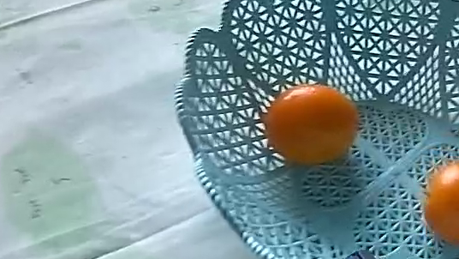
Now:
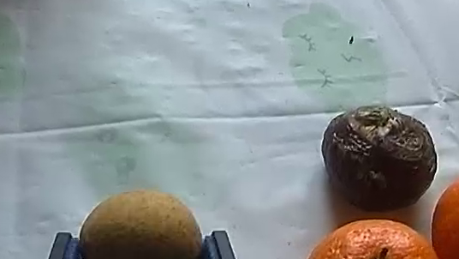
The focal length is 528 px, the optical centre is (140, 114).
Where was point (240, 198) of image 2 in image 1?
out of view
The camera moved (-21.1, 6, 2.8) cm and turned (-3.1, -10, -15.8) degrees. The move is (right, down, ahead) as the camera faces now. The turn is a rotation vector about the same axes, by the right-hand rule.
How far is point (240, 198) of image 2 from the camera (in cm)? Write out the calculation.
Same point in image 1: out of view, so can't triangulate
Depth by eye ≈ 16.5 cm
